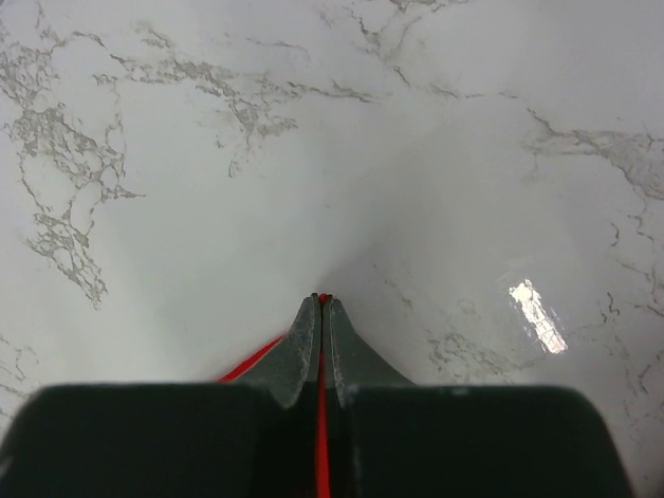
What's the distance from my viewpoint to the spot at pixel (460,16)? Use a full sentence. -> In this image, the depth of the spot at pixel (460,16) is roughly 13.5 cm.
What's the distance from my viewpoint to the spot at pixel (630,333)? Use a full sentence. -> In this image, the depth of the spot at pixel (630,333) is roughly 12.9 cm.
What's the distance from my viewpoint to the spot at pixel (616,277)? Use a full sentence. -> In this image, the depth of the spot at pixel (616,277) is roughly 12.9 cm.
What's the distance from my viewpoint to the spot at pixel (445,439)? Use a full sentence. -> In this image, the depth of the spot at pixel (445,439) is roughly 3.1 cm.
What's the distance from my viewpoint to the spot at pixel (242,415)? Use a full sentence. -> In this image, the depth of the spot at pixel (242,415) is roughly 3.3 cm.
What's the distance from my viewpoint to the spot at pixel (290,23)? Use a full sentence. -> In this image, the depth of the spot at pixel (290,23) is roughly 15.0 cm.
